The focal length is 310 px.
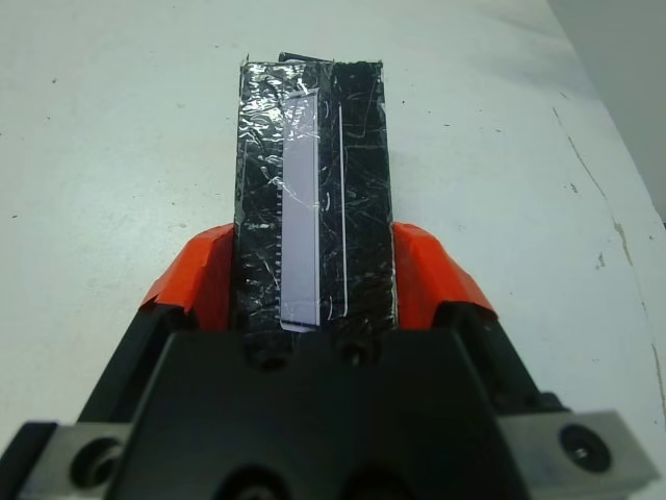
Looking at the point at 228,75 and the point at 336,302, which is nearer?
the point at 336,302

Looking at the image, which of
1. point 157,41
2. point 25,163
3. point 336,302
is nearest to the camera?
point 336,302

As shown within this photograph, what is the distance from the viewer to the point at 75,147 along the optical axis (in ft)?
0.52

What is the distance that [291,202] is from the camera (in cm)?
11.9

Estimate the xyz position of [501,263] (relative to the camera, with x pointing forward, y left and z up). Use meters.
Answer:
(0.154, -0.093, 0.000)

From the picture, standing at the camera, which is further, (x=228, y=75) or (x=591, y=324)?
(x=228, y=75)

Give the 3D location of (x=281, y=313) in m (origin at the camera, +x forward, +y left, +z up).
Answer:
(0.109, 0.011, -0.018)

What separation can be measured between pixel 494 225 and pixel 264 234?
12.4cm

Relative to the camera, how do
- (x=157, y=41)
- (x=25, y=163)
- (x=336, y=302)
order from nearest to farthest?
(x=336, y=302) < (x=25, y=163) < (x=157, y=41)

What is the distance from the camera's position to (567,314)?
14.7cm

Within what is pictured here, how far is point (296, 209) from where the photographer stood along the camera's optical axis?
118mm

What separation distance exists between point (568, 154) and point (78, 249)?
0.934ft

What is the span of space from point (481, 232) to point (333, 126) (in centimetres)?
9.5

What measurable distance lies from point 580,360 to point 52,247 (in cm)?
23.5

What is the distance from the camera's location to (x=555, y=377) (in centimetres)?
13.2

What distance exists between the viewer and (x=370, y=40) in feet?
0.76

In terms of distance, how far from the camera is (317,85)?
0.431ft

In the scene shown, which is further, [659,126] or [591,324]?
[659,126]

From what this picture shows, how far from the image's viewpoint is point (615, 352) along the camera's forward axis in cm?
14.1

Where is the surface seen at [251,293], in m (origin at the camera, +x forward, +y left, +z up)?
(0.112, 0.022, -0.011)

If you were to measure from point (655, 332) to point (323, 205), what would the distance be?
17.9 cm

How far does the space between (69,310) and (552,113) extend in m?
0.31

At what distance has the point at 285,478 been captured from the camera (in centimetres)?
4.1
